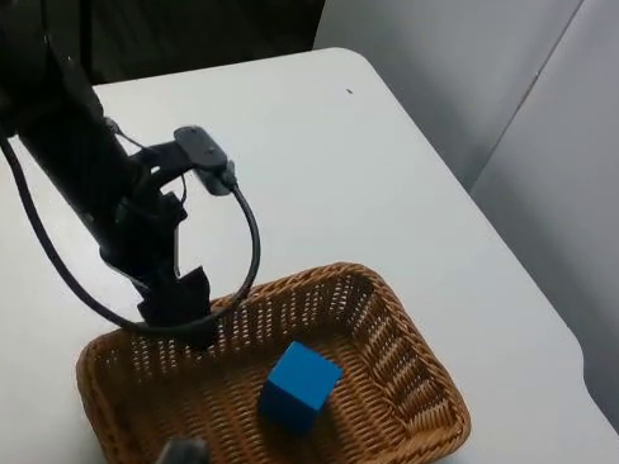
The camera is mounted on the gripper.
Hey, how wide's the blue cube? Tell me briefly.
For the blue cube, the width is 5.1 centimetres.

